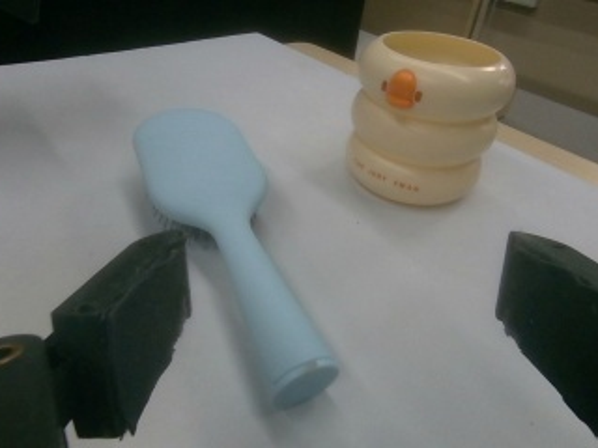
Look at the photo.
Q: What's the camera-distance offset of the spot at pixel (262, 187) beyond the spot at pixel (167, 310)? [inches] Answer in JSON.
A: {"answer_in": 6.6}
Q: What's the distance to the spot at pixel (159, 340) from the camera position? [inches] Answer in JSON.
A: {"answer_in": 3.1}
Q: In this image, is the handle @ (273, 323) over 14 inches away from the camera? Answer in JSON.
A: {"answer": false}
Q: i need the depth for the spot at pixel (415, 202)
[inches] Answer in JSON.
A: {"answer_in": 11.3}
